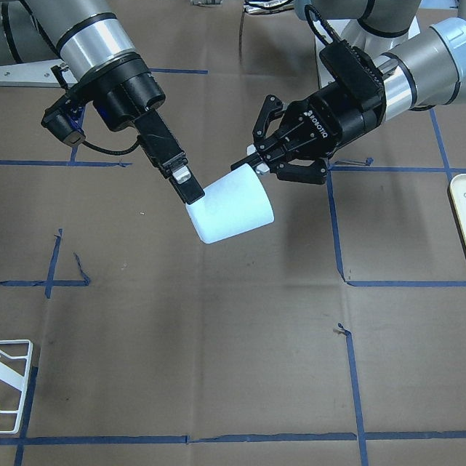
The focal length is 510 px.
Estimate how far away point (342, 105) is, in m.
0.58
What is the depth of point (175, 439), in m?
0.73
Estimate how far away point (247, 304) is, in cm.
84.0
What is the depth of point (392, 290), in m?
0.86
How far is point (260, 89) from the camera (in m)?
1.08
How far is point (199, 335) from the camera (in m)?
0.81
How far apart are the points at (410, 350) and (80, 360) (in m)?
0.52
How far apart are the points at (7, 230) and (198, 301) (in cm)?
36.1
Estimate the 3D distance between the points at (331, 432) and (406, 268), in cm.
30.6
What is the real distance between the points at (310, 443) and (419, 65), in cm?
54.2
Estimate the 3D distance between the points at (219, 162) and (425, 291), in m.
0.44
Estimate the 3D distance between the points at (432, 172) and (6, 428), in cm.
84.9
